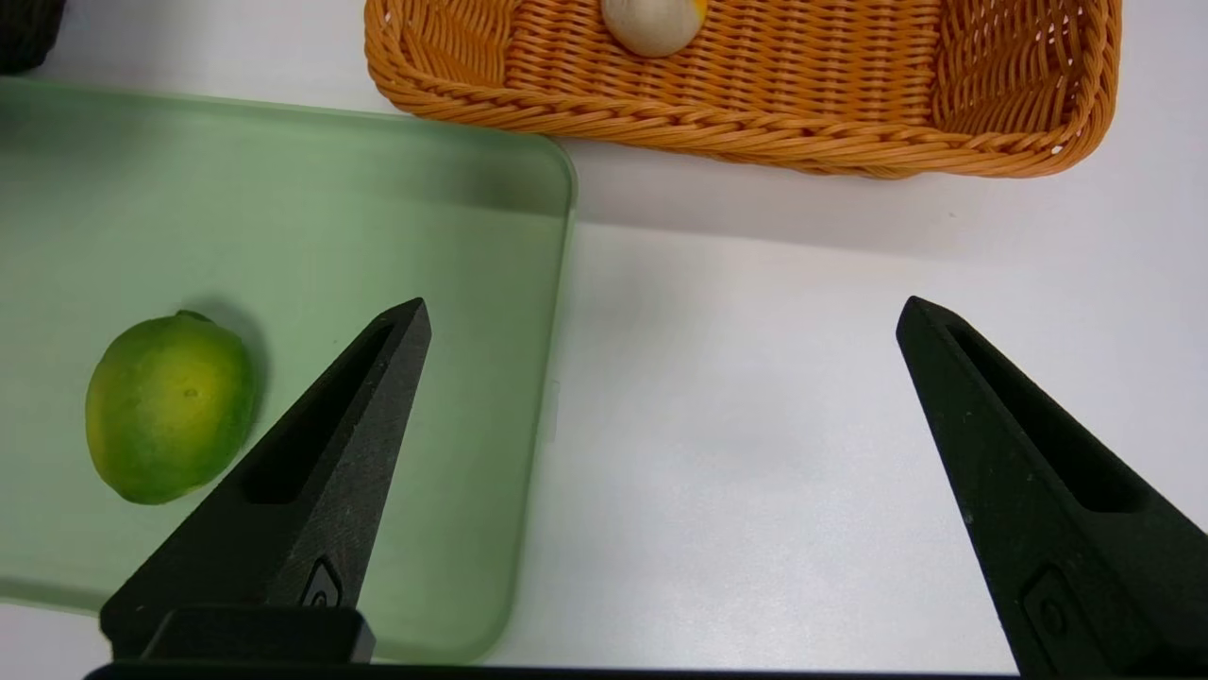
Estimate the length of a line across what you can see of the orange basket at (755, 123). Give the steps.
Real size ≈ 28.7 cm
Opposite edges: (378, 90), (1117, 90)
Size in the image = 1117 − 378 = 739 px
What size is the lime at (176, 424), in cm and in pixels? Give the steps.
Real size ≈ 7.8 cm
Opposite edges: (143, 322), (198, 488)
Size in the image = √((198 − 143)² + (488 − 322)²) = 175 px
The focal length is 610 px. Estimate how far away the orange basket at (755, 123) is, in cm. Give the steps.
Distance = focal length × real size ÷ size in the image = 610 × 28.7 ÷ 739 = 23.7 cm
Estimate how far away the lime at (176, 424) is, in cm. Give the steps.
Distance = focal length × real size ÷ size in the image = 610 × 7.8 ÷ 175 = 27.2 cm
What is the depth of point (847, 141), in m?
0.234
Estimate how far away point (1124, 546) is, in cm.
6.6
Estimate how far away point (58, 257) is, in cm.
33.2
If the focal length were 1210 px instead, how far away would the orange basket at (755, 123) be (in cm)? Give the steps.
Distance = focal length × real size ÷ size in the image = 1210 × 28.7 ÷ 739 = 47.0 cm
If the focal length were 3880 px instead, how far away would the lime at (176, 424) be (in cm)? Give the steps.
Distance = focal length × real size ÷ size in the image = 3880 × 7.8 ÷ 175 = 172.9 cm
